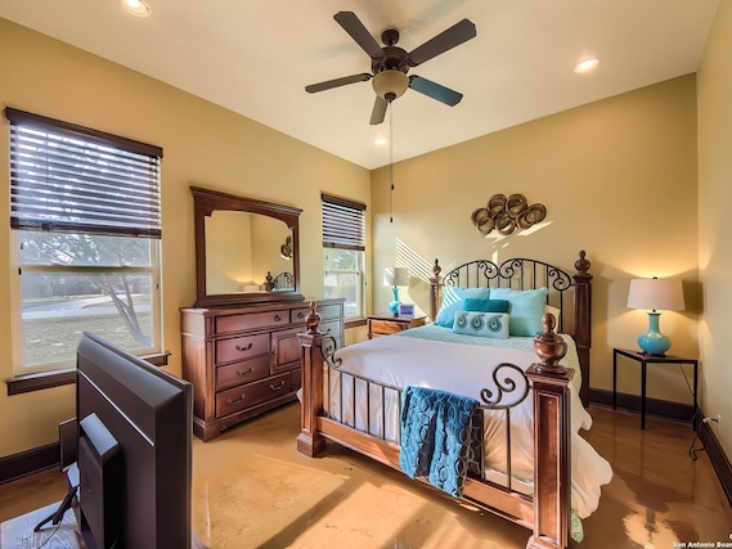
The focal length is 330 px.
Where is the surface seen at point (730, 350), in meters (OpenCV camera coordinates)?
(2.23, 0.46, 2.01)

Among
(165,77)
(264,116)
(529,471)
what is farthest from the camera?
(264,116)

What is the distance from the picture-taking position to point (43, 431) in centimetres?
226

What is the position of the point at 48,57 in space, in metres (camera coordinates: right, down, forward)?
(-2.13, -1.46, 2.28)

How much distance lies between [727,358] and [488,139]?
2.89 meters

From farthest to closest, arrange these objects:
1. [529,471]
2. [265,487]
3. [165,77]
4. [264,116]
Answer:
[264,116], [165,77], [265,487], [529,471]

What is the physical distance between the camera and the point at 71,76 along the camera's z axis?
7.78ft

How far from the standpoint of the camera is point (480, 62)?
254cm

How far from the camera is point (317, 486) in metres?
2.08

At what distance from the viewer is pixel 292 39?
7.62ft

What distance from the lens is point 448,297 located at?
3.81m

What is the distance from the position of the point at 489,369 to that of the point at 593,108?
290 centimetres

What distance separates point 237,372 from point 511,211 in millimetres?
3208

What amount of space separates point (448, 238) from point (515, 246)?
2.69ft

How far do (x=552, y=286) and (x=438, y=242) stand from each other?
1421 mm

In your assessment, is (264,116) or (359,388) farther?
(264,116)

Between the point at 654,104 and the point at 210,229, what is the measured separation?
4.13 m

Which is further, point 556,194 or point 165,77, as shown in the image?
point 556,194

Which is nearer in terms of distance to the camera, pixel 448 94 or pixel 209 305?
pixel 448 94

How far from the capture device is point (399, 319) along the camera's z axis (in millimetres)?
4017

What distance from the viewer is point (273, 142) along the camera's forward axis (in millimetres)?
3668

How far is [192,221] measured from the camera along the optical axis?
2.99m

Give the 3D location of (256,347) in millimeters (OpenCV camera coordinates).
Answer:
(-969, 652, 2997)
